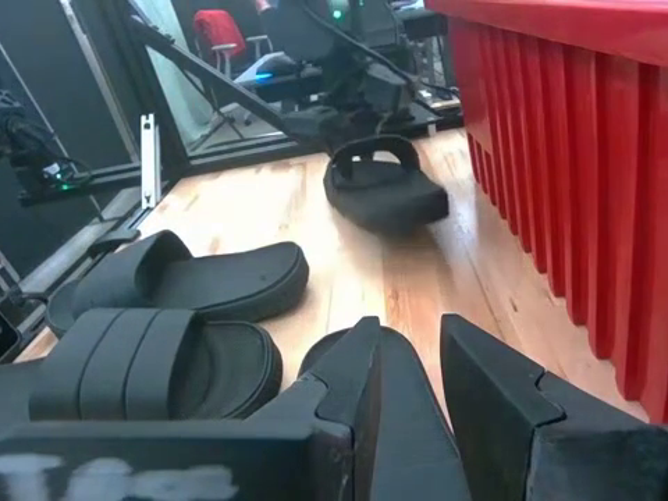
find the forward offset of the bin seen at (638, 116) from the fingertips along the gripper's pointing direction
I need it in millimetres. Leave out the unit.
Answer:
63
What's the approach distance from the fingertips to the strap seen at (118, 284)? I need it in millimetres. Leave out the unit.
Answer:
226
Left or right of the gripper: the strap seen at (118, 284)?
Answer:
left
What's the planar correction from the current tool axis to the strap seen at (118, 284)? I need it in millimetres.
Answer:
208 left, 92 down
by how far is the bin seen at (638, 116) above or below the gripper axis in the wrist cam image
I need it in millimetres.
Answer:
46 up
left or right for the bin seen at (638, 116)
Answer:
right
